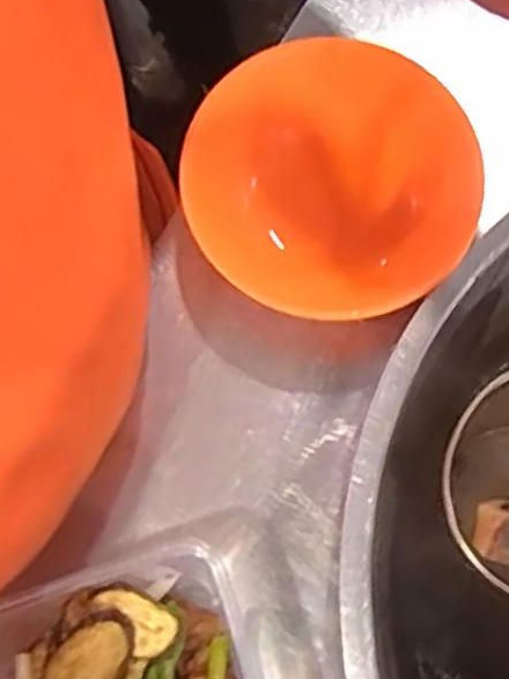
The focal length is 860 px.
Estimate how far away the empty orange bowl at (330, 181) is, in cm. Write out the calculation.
Endpoints: (179, 179), (483, 179)
Actual size ≈ 17.0 cm
Apparent size = 483 − 179 = 304 px
Distance from the camera = focal length × actual size ÷ apparent size = 860 × 17.0 ÷ 304 = 48.1 cm
